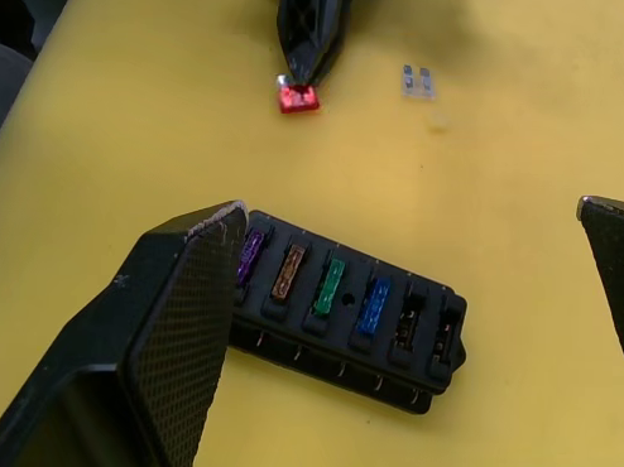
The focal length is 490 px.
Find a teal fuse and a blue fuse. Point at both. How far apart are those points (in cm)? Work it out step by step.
Teal fuse: pixel (337, 268), depth ≈ 18.1 cm
Blue fuse: pixel (368, 322), depth ≈ 17.5 cm
Difference across the image ≈ 2.1 cm
Depth difference = 18.1 − 17.5 = 0.6 cm
Straight-line distance = √(difference across the image² + depth difference²) = √(2.1² + 0.6²) = 2.2 cm
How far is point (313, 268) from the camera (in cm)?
18.3
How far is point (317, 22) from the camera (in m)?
0.226
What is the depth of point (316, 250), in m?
0.187
